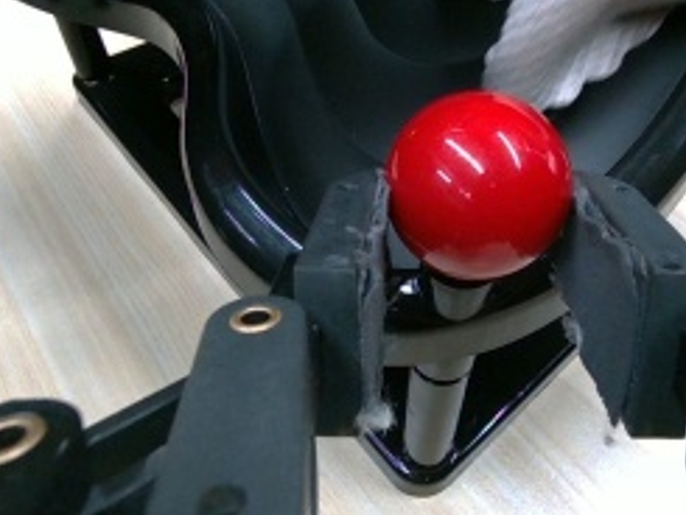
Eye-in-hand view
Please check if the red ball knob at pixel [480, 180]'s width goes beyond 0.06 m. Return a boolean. false
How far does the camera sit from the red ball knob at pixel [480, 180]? ~0.080 m
